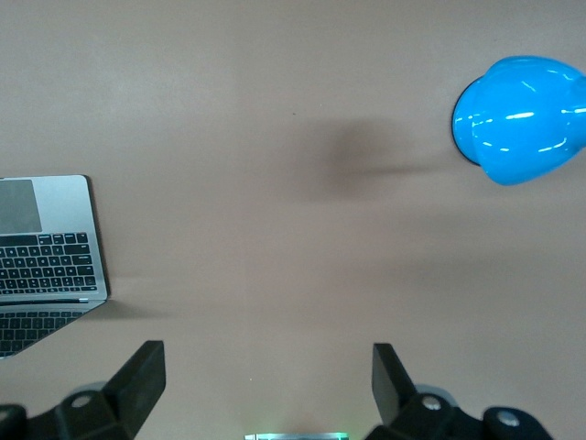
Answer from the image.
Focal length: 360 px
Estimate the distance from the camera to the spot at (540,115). around 0.288 m
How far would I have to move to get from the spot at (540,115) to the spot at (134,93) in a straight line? around 0.513 m
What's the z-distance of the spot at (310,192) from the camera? around 0.562 m
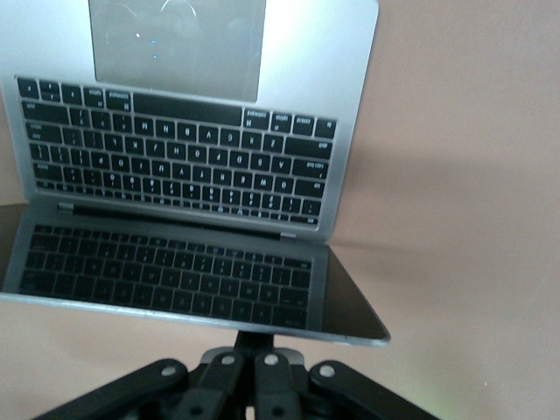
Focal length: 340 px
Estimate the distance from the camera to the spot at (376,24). around 0.264 m
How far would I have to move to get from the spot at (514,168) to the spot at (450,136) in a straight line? around 0.069 m
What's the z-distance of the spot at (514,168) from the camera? around 0.307 m
